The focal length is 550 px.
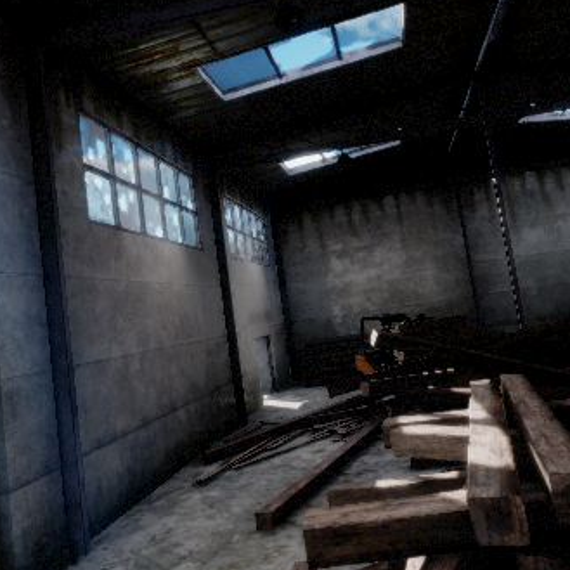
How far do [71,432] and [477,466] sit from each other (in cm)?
646

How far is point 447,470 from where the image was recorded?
338 inches

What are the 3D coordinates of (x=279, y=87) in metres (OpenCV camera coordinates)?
(-0.09, -4.77, 13.09)

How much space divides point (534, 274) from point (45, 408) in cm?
1947

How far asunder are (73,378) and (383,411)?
7222 millimetres

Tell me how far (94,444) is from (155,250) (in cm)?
444

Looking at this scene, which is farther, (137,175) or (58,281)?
(137,175)

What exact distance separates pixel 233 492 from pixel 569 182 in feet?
62.2

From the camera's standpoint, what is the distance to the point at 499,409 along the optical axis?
13.5 ft

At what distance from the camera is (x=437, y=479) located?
211 inches

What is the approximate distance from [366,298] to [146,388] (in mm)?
13936

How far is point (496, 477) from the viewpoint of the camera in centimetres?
283

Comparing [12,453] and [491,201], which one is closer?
[12,453]

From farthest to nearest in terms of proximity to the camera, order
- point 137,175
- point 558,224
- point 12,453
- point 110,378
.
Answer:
point 558,224 → point 137,175 → point 110,378 → point 12,453

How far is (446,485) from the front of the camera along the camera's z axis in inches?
206

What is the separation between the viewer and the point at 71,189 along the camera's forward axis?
9145 millimetres

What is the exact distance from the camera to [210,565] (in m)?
6.87

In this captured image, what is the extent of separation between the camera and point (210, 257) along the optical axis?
15.5 meters

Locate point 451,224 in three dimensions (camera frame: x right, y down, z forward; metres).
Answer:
(6.99, -2.57, 22.58)

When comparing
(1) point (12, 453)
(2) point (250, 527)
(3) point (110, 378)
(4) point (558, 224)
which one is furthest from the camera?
(4) point (558, 224)

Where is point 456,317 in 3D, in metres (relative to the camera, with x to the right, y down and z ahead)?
(5.19, 0.96, 16.39)

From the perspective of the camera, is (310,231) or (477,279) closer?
(477,279)

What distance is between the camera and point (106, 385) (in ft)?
30.9
